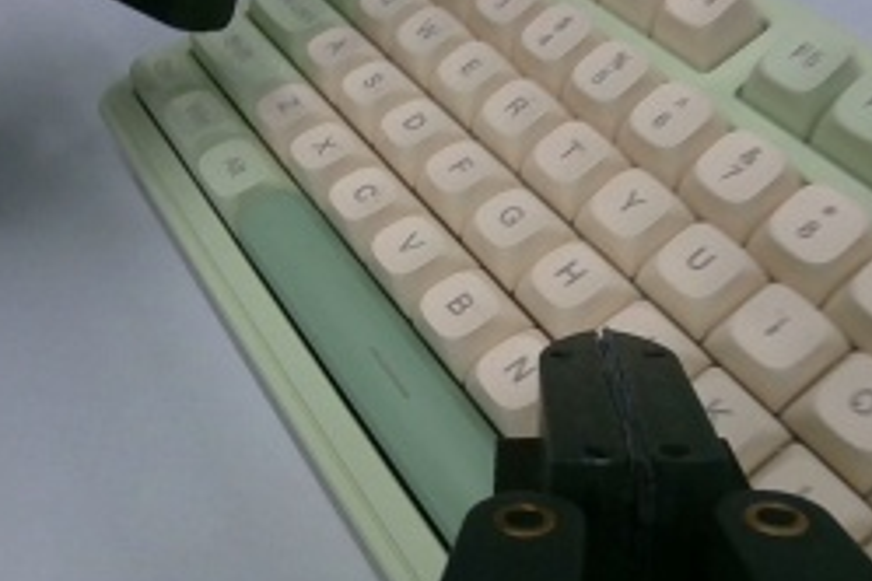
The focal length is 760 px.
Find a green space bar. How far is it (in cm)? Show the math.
Pixel: (355, 348)
Endpoints: (334, 381), (407, 326)
Size in the image = √((407 − 334)² + (381 − 326)²) = 91 px
Actual size ≈ 1.7 cm
Depth = focal length × actual size / size in the image = 760 × 1.7 / 91 = 14.2 cm
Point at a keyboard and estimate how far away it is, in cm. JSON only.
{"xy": [635, 190], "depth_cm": 14.9}
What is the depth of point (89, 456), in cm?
17.4
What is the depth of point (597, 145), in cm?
15.6
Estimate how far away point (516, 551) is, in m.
0.064
